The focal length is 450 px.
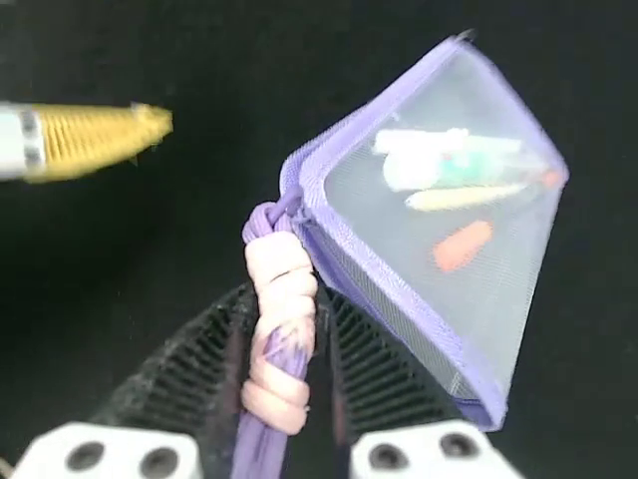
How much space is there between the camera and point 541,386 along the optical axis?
12.62 inches

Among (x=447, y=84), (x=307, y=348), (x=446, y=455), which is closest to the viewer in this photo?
(x=446, y=455)

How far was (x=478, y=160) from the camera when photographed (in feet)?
0.90

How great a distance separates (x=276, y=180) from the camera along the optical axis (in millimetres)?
289

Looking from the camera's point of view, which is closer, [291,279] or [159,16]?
[291,279]

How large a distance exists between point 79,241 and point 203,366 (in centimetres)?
21.5

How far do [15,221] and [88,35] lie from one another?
0.12 m

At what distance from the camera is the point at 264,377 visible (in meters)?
0.12

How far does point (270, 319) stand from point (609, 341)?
0.31m

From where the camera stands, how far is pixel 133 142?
0.654 feet

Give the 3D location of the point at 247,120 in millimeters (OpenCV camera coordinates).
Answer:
(-41, -70, 284)

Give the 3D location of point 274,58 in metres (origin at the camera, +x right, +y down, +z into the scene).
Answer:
(-0.024, -0.108, 0.284)

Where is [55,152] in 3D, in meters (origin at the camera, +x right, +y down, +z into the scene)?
(-0.099, -0.030, 0.174)

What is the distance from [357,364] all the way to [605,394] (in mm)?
315

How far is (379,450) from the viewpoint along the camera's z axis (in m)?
0.08

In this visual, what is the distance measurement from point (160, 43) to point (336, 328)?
0.765 ft

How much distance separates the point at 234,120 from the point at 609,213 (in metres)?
0.27

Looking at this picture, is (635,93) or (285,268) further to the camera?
(635,93)

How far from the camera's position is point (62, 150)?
17.6 cm

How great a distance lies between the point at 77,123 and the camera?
0.594 feet

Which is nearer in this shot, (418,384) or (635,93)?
(418,384)

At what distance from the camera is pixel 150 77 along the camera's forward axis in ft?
0.90

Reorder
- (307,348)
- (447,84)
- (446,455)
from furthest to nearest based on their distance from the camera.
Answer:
(447,84)
(307,348)
(446,455)
